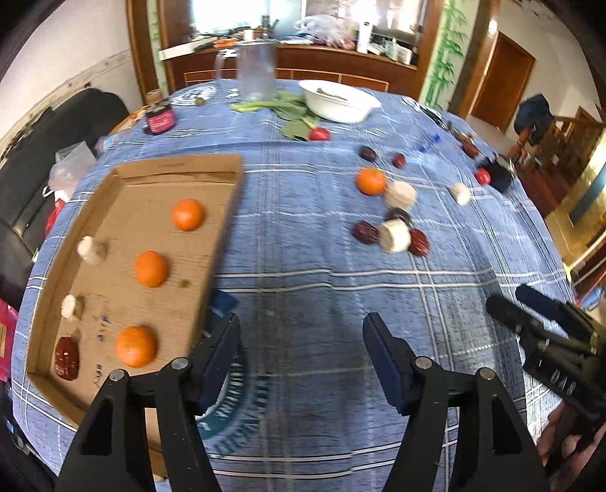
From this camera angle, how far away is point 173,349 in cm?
15.5

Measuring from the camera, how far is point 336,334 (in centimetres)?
17.5

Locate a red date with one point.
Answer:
(67,358)

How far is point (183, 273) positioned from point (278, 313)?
0.095 meters

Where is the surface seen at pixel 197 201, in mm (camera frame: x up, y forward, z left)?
(53, 213, 105)

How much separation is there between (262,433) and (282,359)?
6.1 cm

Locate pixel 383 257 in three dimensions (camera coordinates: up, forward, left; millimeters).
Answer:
(-3, 219, -79)

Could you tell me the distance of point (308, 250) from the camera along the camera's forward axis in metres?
0.216

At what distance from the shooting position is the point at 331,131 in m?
0.346

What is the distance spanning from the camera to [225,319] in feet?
0.331

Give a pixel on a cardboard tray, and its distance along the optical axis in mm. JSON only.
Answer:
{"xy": [159, 166], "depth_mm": 240}

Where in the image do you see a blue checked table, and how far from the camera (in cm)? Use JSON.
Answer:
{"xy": [322, 302], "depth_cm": 18.9}

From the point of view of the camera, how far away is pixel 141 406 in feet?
0.183

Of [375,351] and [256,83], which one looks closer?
[375,351]

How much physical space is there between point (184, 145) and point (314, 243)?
0.916 feet

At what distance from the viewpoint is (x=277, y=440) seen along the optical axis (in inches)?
4.95

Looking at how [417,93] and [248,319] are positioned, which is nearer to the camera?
[248,319]

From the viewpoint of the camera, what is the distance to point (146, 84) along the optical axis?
0.869m

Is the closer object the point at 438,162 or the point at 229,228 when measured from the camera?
the point at 229,228

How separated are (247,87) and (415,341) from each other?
1.599 feet
